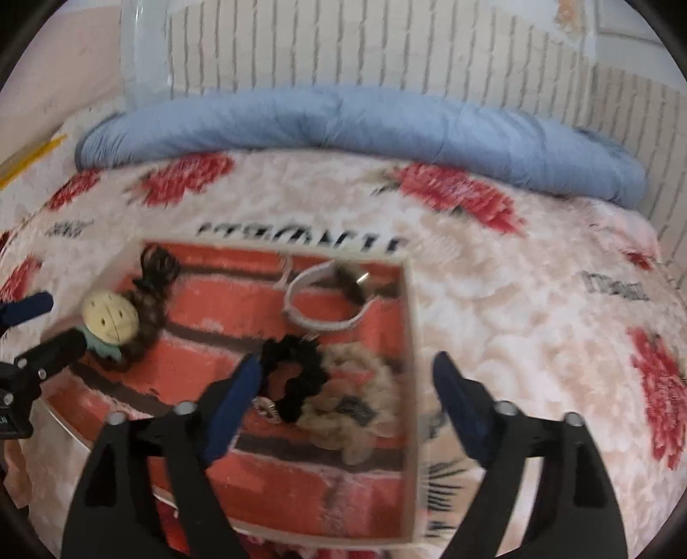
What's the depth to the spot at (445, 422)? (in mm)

It's 169 mm away.

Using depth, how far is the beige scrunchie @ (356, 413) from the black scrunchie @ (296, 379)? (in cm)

I get 4 cm.

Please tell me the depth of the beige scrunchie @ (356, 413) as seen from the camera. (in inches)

That's 6 in.

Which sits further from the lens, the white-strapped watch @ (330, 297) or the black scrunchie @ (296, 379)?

The white-strapped watch, by depth.

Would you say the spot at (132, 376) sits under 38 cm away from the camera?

Yes.

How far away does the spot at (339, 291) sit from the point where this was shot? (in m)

Roughly 0.25 m from the viewpoint.

